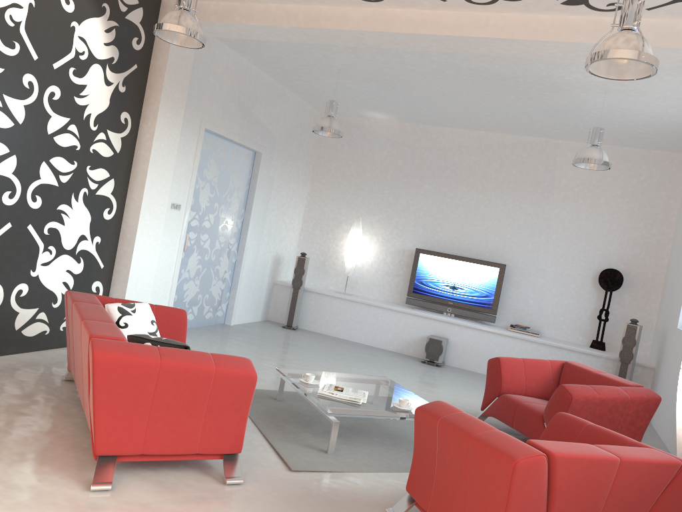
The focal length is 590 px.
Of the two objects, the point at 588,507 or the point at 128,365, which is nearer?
the point at 588,507

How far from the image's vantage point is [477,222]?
898 cm

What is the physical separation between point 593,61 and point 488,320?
5771 mm

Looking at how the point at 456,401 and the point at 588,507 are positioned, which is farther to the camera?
the point at 456,401

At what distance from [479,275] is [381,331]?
1661mm

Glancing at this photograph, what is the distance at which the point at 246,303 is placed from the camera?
8674 millimetres

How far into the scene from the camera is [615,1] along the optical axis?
13.8ft

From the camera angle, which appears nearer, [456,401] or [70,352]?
[70,352]

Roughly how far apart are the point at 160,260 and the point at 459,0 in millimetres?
4123

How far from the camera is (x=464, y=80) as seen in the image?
262 inches

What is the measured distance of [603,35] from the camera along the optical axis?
4.48 metres

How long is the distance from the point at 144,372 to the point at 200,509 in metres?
0.75

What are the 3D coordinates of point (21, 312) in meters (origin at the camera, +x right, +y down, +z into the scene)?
(-2.72, 0.48, 5.03)

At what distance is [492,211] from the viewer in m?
8.91

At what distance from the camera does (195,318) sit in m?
7.67

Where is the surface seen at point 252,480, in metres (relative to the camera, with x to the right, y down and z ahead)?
(-0.51, 1.31, 3.45)

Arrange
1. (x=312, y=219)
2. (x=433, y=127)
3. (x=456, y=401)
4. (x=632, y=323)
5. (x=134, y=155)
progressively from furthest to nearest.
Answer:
1. (x=312, y=219)
2. (x=433, y=127)
3. (x=632, y=323)
4. (x=456, y=401)
5. (x=134, y=155)

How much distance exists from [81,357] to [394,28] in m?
3.59

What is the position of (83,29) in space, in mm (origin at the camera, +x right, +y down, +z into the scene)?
(-2216, -1947, 5085)

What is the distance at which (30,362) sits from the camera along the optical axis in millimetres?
4899

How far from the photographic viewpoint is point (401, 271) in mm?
9362

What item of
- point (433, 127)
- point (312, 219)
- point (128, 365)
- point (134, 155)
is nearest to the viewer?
point (128, 365)

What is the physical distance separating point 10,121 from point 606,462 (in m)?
4.68
